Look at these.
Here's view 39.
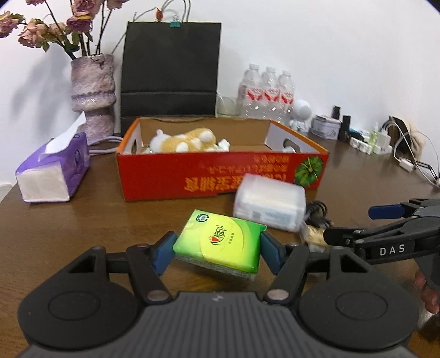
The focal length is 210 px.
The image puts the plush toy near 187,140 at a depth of 0.335 m.
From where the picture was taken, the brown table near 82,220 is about 0.222 m away.
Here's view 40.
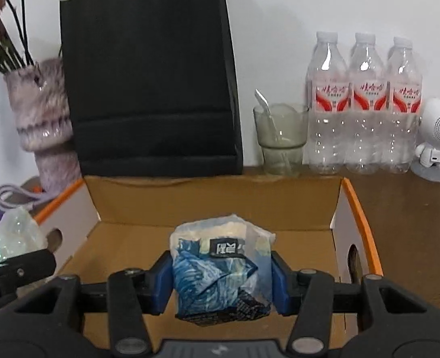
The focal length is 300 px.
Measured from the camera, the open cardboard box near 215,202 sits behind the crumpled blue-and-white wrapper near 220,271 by 0.224 m.
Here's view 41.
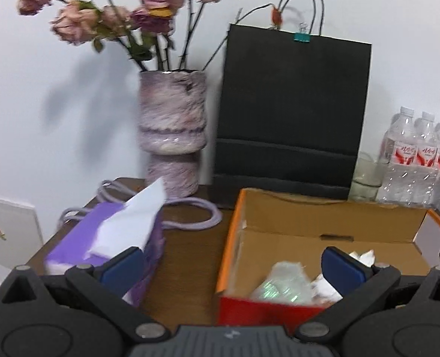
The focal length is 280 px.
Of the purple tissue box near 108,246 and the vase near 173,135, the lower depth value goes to the purple tissue box.
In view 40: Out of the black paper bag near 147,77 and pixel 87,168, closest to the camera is the black paper bag near 147,77.
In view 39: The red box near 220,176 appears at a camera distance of 0.278 m.
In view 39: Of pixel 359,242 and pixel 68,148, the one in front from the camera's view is pixel 359,242.
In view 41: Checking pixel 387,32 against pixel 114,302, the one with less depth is pixel 114,302.
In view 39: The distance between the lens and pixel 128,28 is 0.365 m.
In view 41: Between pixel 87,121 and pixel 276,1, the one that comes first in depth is pixel 276,1.
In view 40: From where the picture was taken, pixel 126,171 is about 0.445 m away.
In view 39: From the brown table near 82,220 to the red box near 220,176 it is 0.196 m.
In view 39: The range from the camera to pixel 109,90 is 0.444 m.
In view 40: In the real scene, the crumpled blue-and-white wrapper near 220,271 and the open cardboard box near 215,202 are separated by 0.224 m, point to point.
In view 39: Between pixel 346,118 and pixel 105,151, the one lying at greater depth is pixel 346,118.
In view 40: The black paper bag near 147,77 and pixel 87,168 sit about 0.178 m from each other.
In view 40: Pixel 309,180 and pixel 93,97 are 0.320 m apart.
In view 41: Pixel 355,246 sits 0.403 m from the camera.
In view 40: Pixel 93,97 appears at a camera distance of 0.403 m.
